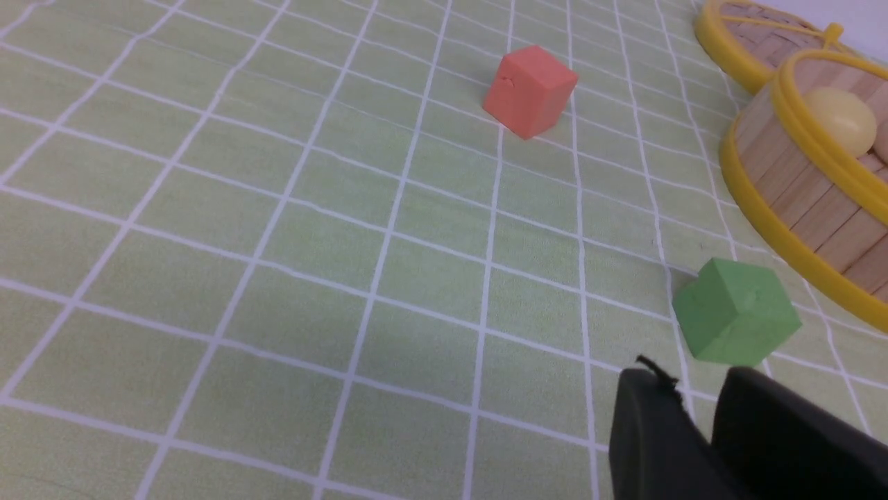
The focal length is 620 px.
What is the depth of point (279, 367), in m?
0.219
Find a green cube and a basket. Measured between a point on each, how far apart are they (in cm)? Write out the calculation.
Green cube: pixel (735, 311), depth ≈ 27.1 cm
Basket: pixel (809, 192), depth ≈ 35.4 cm
Gap across the image ≈ 10.0 cm
Depth gap = 35.4 − 27.1 = 8.3 cm
Distance = √(gap across the image² + depth gap²) = √(10.0² + 8.3²) = 13.0 cm
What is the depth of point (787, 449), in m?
0.094
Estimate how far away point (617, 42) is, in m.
0.508
